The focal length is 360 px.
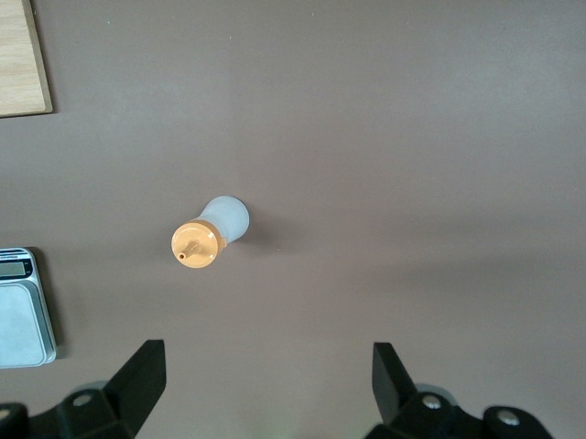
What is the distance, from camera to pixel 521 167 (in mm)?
513

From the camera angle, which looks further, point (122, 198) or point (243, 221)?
point (122, 198)

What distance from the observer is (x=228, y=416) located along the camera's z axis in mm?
624

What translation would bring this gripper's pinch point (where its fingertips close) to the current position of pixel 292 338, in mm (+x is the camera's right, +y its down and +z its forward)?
(6, 136, 422)

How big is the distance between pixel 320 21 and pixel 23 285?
1.967ft

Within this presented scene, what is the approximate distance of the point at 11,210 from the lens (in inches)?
22.05

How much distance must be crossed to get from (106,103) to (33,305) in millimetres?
340

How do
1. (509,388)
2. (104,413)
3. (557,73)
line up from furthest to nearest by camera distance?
(509,388), (557,73), (104,413)

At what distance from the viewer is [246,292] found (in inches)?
22.53

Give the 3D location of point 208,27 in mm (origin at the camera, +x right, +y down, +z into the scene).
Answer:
(-122, -270, 492)

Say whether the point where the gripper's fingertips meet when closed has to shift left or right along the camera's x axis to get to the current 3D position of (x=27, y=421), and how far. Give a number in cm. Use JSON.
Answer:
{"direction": "left", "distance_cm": 6.8}

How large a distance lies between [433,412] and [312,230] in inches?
17.64

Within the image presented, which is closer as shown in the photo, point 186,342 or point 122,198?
point 122,198

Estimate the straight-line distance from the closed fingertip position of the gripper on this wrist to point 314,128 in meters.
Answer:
0.402

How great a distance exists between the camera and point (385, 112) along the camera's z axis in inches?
19.89

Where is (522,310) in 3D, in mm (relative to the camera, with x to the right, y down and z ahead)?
(362, 143, 559)

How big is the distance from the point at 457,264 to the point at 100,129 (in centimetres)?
58.2

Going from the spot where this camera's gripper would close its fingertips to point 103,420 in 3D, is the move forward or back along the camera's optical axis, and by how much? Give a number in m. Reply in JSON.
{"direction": "back", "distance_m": 0.066}

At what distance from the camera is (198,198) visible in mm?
543

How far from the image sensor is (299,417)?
2.029ft

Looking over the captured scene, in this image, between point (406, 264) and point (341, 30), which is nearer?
point (341, 30)

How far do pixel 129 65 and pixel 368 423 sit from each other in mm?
695

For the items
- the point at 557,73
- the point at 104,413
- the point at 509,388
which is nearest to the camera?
the point at 104,413

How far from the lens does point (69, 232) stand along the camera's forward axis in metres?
0.564

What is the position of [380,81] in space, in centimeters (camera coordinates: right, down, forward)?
(12.0, -19.6, 49.7)

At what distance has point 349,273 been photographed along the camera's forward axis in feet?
1.831

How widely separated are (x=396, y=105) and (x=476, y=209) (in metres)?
0.197
